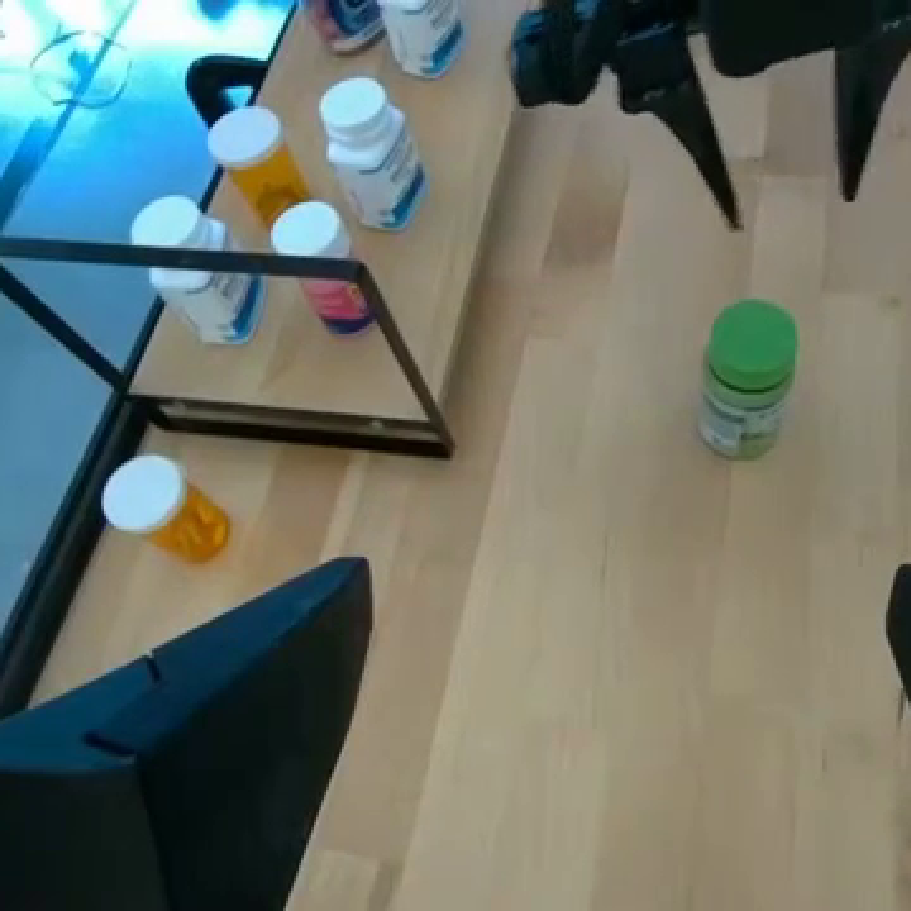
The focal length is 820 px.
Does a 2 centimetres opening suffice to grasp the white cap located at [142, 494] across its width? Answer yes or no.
No
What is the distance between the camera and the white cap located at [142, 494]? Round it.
18 inches
